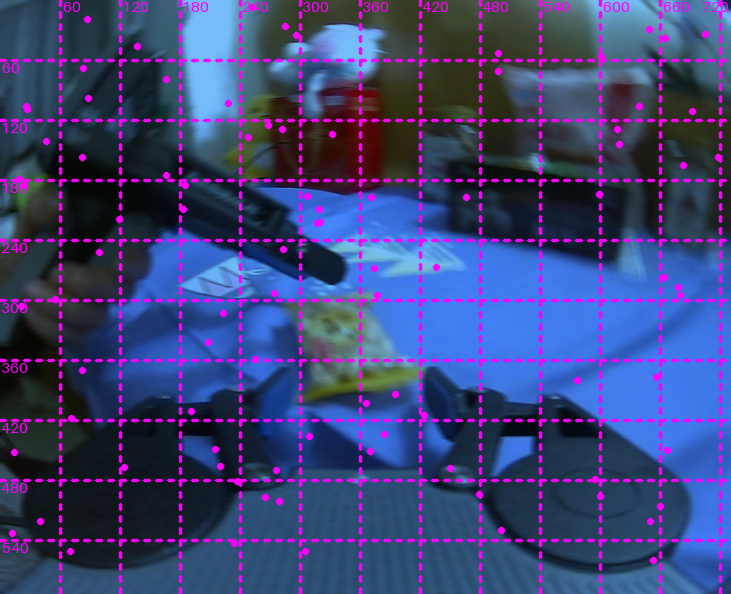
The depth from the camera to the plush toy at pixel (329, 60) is 0.46 m.
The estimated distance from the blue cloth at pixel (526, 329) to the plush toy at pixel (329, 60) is 0.50 m.
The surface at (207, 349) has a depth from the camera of 0.21 m.
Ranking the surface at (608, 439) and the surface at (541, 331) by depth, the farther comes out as the surface at (541, 331).
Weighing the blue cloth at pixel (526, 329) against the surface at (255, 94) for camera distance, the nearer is the blue cloth at pixel (526, 329).
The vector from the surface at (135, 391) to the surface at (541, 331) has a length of 0.26 m.
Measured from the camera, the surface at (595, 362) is 0.15 m away.
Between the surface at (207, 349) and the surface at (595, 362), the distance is 0.24 m.
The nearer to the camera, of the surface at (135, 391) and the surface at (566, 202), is the surface at (135, 391).
